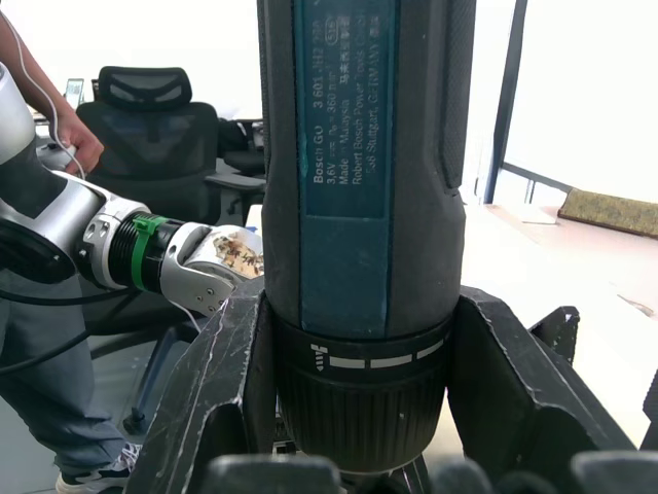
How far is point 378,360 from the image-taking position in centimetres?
7.1

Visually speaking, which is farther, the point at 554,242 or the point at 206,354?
the point at 554,242

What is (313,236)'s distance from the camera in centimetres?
6.6

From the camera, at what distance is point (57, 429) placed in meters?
0.821

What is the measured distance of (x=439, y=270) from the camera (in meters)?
0.069

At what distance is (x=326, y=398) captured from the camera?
0.075 m

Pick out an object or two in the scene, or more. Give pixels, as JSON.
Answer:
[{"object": "person", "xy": [40, 310]}, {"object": "office chair", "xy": [154, 114]}]

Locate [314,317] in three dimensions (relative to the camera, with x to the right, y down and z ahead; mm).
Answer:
(-4, 12, 70)

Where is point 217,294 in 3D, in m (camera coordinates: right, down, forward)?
(-0.078, 0.032, 0.269)

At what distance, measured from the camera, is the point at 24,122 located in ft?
0.819

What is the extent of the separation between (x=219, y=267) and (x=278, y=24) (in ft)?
0.720

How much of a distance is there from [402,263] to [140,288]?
274 mm

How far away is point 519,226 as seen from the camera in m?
0.617

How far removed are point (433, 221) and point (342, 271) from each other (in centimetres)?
1.7

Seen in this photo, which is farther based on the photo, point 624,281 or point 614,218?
point 614,218

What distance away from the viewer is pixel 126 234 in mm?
285

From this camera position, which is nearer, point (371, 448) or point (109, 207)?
point (371, 448)

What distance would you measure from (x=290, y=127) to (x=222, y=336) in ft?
0.117
